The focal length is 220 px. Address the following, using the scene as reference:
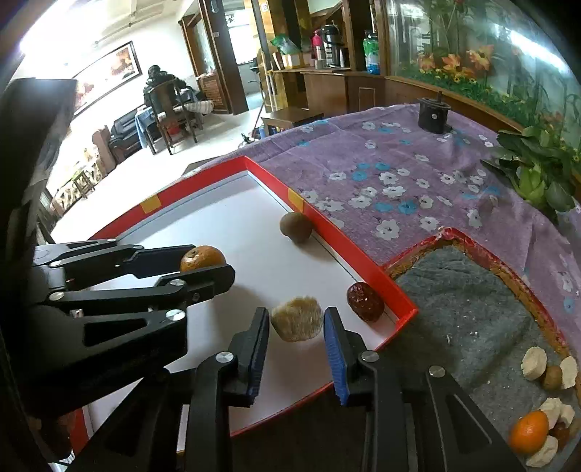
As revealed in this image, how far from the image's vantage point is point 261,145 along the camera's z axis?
0.31 m

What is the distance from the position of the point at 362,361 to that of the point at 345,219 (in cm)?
15.2

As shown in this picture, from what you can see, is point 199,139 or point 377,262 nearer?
point 377,262

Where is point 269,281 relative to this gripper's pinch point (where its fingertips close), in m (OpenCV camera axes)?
(-0.018, -0.019, 0.034)

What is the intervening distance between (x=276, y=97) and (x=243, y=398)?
7.308 ft

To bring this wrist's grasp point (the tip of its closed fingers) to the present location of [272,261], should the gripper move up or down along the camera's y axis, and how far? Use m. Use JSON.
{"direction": "up", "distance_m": 0.034}

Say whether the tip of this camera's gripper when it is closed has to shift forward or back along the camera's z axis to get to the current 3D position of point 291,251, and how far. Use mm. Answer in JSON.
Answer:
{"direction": "forward", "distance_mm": 49}

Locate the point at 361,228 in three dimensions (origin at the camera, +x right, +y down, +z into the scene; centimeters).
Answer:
(6.2, -2.7, 19.5)

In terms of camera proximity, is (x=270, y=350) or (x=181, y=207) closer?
(x=270, y=350)

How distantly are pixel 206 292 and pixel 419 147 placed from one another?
0.35 m

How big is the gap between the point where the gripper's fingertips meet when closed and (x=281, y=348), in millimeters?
21

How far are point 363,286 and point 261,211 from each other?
127 millimetres

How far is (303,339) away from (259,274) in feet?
0.22

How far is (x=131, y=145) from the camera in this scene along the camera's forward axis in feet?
9.17

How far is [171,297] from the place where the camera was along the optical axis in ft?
0.28

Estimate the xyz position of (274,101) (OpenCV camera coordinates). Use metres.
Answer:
(-0.172, -1.458, 1.707)

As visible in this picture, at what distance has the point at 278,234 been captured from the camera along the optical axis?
0.19 metres

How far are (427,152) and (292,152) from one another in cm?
20.9

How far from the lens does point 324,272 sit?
6.41 inches

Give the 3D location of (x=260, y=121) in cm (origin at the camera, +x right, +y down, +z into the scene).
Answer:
(-33.5, -138.5, 195.3)

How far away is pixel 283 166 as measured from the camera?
0.28 meters

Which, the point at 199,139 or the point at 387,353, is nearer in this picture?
the point at 387,353

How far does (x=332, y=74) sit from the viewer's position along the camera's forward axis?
104.6 centimetres

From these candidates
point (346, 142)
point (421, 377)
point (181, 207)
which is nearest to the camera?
point (421, 377)

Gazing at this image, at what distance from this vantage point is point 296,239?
177mm

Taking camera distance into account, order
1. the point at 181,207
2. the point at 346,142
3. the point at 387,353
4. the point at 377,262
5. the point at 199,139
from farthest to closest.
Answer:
the point at 199,139, the point at 346,142, the point at 181,207, the point at 377,262, the point at 387,353

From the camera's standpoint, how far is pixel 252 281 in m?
0.16
